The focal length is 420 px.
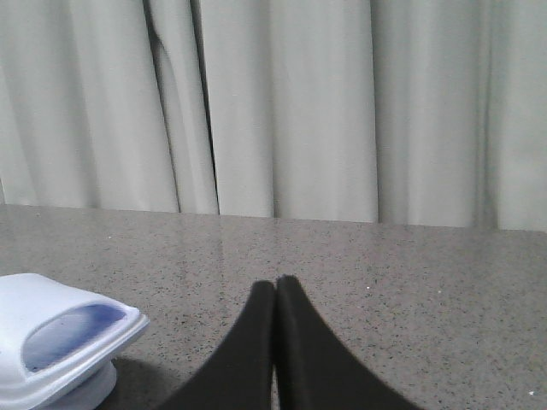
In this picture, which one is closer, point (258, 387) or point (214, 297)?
point (258, 387)

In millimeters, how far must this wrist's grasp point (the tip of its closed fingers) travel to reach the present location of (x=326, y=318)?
303

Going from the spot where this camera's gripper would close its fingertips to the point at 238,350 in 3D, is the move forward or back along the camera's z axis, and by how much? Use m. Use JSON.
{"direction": "back", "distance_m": 0.039}

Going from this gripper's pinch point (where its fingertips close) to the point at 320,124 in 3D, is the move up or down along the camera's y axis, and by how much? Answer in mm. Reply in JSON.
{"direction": "up", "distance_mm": 142}

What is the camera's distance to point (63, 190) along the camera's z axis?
778mm

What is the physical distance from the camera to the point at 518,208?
0.599 m

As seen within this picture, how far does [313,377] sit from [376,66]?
0.590 m

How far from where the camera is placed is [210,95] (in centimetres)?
65.0

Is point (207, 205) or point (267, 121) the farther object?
point (207, 205)

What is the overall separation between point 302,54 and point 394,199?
261mm

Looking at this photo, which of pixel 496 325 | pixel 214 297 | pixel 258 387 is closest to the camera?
pixel 258 387

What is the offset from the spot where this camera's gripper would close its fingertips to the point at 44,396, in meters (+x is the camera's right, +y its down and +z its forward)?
(-0.126, 0.076, 0.109)

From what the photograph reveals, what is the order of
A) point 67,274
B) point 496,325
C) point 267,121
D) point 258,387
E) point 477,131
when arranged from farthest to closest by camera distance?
point 267,121, point 477,131, point 67,274, point 496,325, point 258,387

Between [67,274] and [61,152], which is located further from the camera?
[61,152]

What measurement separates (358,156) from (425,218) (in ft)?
0.447

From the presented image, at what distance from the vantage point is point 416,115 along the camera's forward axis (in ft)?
1.951

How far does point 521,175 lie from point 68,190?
2.452ft

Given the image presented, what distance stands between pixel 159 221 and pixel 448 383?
1.637ft

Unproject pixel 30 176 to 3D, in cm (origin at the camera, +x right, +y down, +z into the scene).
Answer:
(-45.4, -3.6, 77.9)

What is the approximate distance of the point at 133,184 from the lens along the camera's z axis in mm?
746

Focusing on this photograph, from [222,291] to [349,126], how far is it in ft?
1.005

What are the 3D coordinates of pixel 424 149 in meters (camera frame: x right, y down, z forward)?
(0.212, -0.067, 0.602)

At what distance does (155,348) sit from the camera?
1.210ft

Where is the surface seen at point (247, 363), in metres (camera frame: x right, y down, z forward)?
(-0.005, 0.029, 0.074)

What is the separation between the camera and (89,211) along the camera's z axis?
75.5 centimetres

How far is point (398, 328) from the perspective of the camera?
0.385 m

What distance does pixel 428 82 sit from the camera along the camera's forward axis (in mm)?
575
